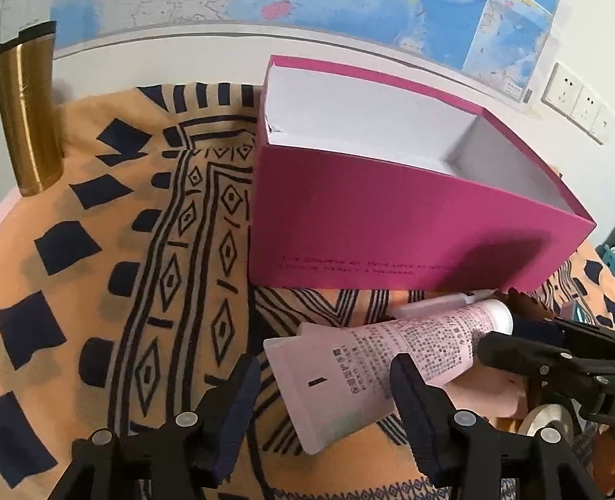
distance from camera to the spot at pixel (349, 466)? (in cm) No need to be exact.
13 centimeters.
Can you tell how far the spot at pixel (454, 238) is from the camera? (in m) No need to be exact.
0.18 meters.
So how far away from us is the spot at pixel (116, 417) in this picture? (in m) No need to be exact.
0.12 meters.
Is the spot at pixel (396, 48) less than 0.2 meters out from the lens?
No.
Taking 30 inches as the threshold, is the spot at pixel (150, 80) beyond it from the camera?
No.
